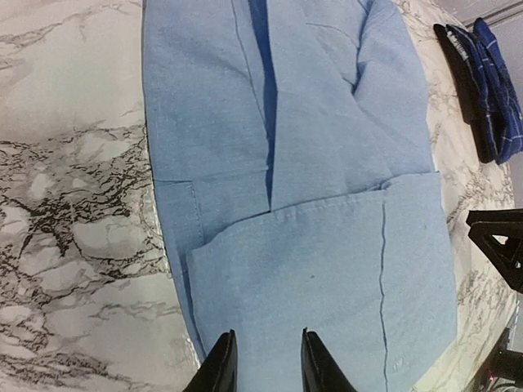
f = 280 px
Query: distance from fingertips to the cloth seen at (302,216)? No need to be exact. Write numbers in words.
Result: Nine centimetres.
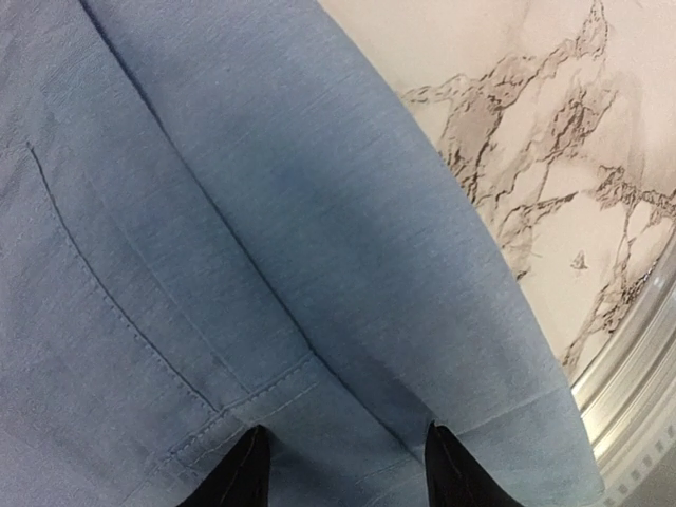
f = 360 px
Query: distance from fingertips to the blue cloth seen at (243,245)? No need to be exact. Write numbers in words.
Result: Six centimetres.
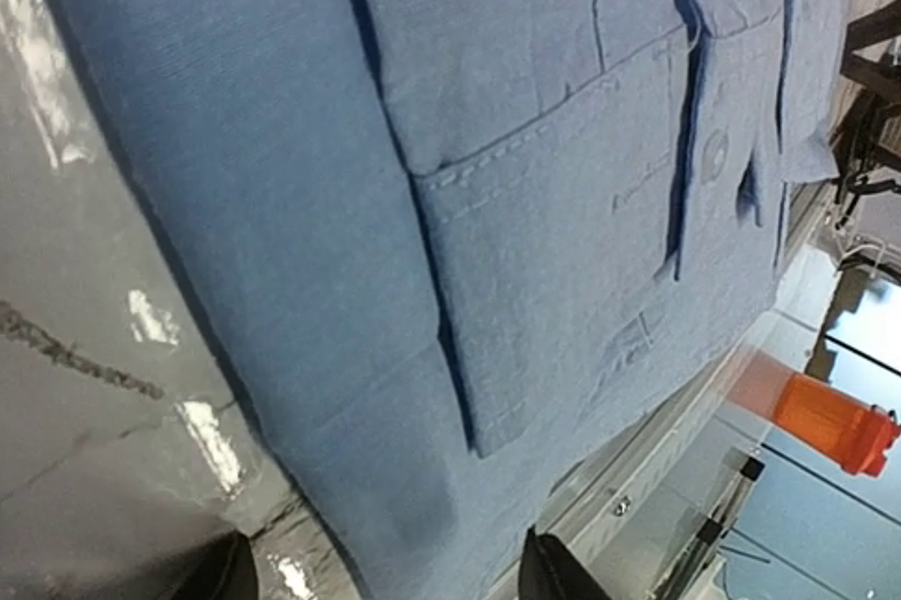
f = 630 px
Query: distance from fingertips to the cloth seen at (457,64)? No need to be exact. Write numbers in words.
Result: Eight centimetres.
